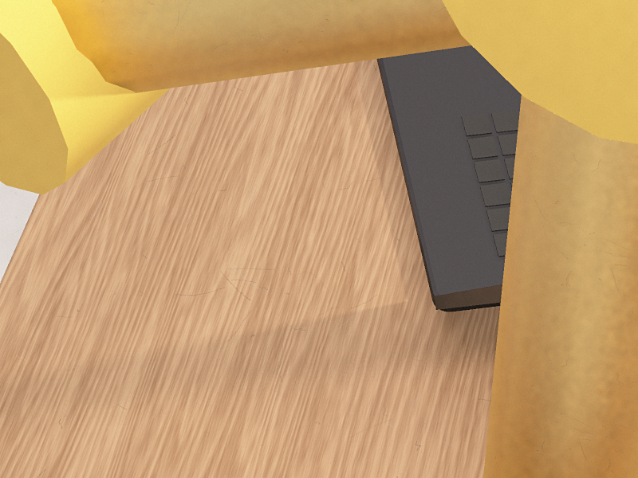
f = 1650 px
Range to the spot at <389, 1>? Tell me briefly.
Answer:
From the viewpoint of this photo, the spot at <389, 1> is 18.1 inches away.
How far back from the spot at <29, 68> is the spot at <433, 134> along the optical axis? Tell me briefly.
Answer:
With the spot at <29, 68> set to zero depth, the spot at <433, 134> sits at 18.5 inches.
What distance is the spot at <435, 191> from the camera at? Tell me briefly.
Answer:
The z-distance from the camera to the spot at <435, 191> is 39.3 inches.
